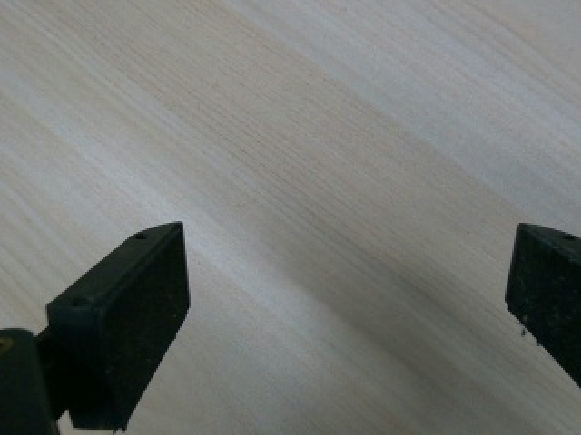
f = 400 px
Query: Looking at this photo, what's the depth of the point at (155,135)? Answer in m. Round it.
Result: Roughly 0.16 m
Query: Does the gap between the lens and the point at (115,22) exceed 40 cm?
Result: No
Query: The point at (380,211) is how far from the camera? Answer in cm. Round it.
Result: Roughly 14 cm
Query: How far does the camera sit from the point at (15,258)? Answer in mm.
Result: Roughly 169 mm
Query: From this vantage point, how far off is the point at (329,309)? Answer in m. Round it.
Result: Roughly 0.14 m
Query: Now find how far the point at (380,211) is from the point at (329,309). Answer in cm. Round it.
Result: Roughly 4 cm
